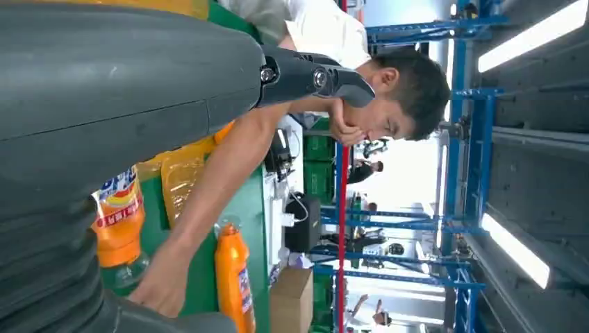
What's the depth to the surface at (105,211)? Roughly 0.313 m
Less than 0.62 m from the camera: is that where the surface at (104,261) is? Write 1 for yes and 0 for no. 1
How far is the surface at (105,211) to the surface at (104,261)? Roughly 0.063 m
